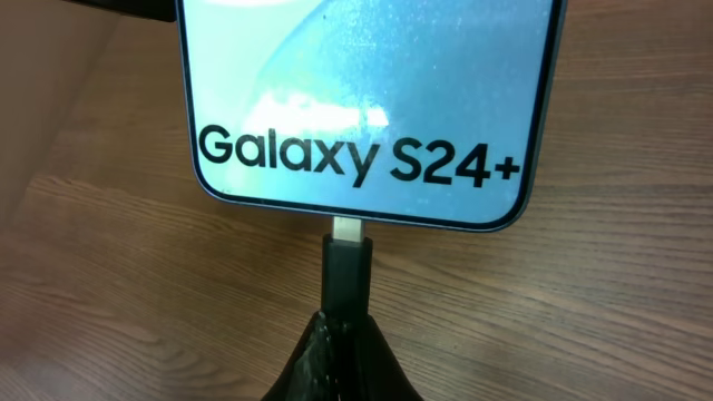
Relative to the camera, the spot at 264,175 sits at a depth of 7.9 cm.
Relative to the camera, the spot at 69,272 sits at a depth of 53.8 cm.
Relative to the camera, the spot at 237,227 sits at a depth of 45.0 cm.
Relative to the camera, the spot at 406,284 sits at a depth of 35.1 cm.
